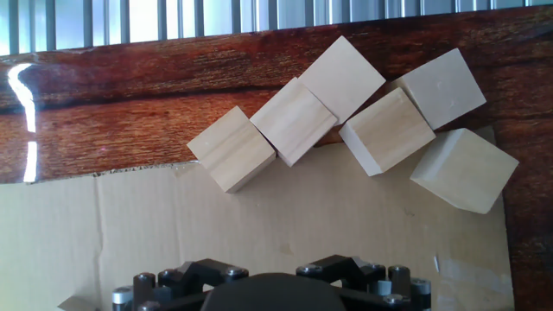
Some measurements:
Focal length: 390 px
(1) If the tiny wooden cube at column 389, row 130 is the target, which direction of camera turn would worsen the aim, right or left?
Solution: left
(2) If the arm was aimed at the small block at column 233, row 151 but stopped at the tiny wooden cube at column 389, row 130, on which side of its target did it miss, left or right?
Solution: right
